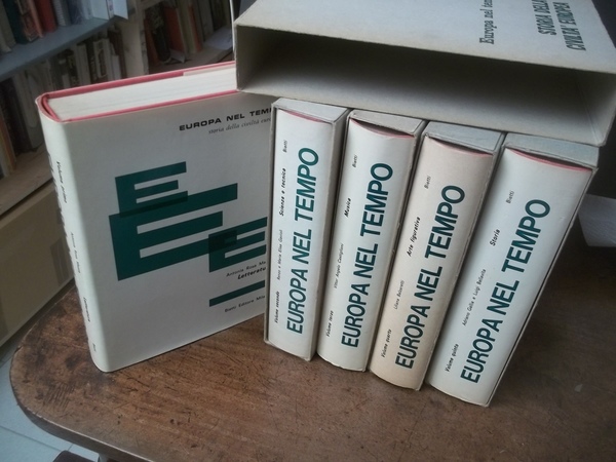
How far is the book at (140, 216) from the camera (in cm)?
43.9
